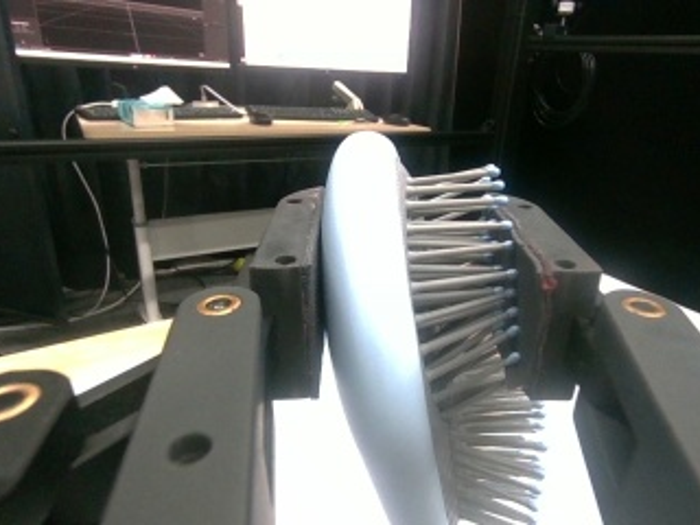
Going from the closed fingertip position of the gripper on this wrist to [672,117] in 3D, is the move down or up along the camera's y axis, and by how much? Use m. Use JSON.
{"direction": "up", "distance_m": 0.375}

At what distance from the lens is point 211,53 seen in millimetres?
1562

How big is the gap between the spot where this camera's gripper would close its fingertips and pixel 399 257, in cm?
2.0

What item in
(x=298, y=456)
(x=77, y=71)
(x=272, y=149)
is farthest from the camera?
(x=77, y=71)

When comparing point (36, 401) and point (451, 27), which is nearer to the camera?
point (36, 401)

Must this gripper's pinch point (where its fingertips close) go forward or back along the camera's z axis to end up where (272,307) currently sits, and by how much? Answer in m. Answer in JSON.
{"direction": "back", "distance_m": 0.023}

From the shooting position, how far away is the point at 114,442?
0.222 feet

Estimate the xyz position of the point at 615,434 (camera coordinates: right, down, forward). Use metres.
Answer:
(0.040, 0.026, 0.069)

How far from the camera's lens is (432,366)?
0.092 meters

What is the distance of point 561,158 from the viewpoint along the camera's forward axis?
1500mm

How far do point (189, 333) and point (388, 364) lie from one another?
3.2 cm

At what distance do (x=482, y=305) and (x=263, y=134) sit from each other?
1.203 meters

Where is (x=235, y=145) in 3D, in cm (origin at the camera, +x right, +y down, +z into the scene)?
(-27.1, -27.9, 115.3)

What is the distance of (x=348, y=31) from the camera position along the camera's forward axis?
169.8cm

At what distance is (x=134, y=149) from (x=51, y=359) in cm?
69.5

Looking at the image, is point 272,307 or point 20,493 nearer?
point 20,493

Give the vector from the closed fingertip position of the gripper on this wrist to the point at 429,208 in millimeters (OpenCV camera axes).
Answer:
(7, -8, 2)

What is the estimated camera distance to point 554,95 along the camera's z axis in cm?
148.9

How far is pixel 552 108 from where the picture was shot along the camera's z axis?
1504mm

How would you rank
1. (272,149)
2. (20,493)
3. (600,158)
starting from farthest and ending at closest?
(600,158) → (272,149) → (20,493)

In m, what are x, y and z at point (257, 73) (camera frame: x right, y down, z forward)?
(-0.347, -0.714, 1.815)

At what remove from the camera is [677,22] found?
1.139 metres

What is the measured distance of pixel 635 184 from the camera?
1288 millimetres

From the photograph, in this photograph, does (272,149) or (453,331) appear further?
(272,149)

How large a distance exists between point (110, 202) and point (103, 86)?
1.241 feet

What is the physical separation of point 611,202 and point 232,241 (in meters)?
1.318
